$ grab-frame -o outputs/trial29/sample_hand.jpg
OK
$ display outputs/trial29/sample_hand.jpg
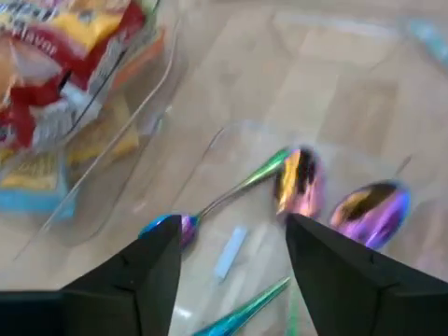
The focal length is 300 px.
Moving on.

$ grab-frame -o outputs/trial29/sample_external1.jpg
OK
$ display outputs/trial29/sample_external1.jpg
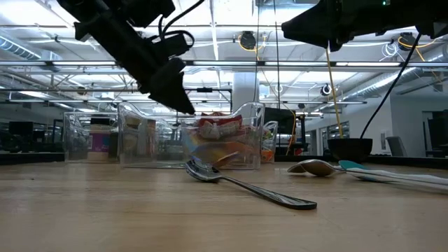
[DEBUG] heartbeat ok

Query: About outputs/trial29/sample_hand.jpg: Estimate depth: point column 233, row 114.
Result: Approx. 27.6 cm.
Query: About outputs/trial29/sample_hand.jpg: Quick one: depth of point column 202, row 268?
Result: Approx. 20.9 cm.
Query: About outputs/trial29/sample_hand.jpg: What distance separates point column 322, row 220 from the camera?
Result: Approx. 21.5 cm.
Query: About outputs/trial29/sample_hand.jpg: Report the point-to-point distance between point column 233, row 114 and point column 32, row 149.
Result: Approx. 16.5 cm.
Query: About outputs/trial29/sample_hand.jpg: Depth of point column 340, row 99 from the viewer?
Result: Approx. 26.8 cm.
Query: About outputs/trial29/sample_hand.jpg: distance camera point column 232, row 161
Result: Approx. 25.1 cm.
